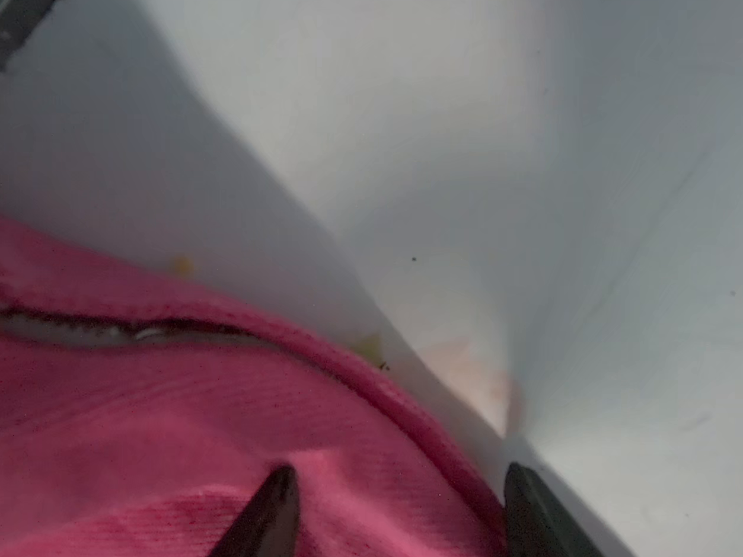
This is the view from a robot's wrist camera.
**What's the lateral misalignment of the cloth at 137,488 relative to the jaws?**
left 6 centimeters

